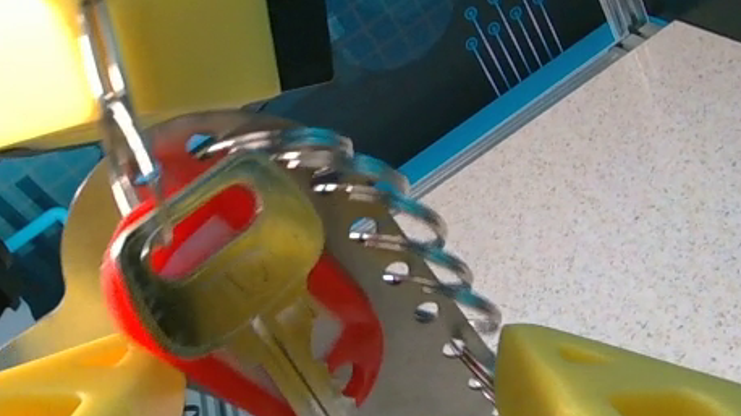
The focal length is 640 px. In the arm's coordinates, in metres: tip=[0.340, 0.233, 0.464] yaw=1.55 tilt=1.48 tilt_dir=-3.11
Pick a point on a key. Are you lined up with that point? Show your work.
Key: at (235, 300)
Where the gripper would land if lowered straight down: (338, 355)
Error right in the image ≈ -0.003 m
Error up in the image ≈ -0.006 m (as if seen from straight overhead; perspective puts the point's pixel above the landing spot)
Image right, in the arm's axes = (cos(yaw), sin(yaw)) = (cos(1.55), sin(1.55)) = (0.021, 1.000)
Image up, in the arm's axes = (-sin(yaw), cos(yaw)) = (-1.000, 0.021)
Move = error right × image right + error up × image up = -0.003 × (0.021, 1.000) + (-0.006) × (-1.000, 0.021) = (0.006, -0.003) m
Goal = tip + move = (0.340, 0.233) + (0.006, -0.003) = (0.346, 0.230) m
Length of the move = √(0.006² + (-0.003)²) = 0.007 m
Lined up (within 0.02 m)? 0.007 < 0.02, so yes
